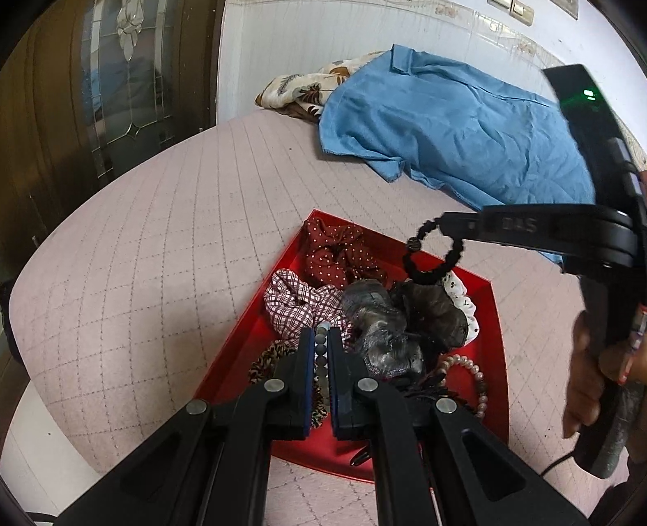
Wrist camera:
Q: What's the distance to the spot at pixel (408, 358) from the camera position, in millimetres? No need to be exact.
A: 162 mm or so.
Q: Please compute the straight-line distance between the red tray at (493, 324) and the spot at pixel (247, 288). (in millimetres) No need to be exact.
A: 261 mm or so.
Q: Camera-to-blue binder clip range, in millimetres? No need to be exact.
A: I can't spot any blue binder clip.
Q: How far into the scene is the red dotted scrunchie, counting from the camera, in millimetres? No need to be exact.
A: Around 255 mm.
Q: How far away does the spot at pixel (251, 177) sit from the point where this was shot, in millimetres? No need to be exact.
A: About 387 mm.
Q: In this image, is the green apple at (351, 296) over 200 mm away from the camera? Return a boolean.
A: I don't see a green apple.
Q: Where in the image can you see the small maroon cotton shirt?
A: I can't find the small maroon cotton shirt in this picture.
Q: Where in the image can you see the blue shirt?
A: (447, 126)
